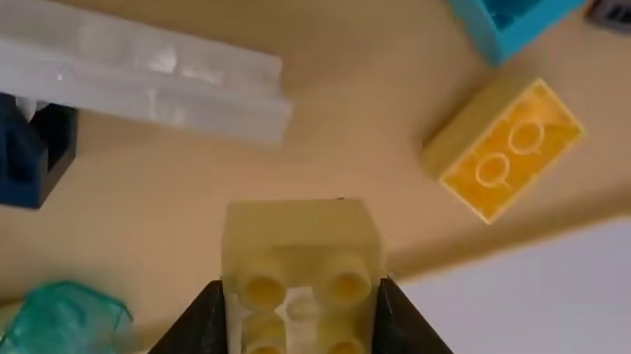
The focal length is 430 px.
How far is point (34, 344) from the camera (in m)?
0.154
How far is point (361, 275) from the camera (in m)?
0.080
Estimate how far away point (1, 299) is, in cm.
17.5
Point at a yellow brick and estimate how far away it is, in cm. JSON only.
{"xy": [511, 149], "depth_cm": 15.3}
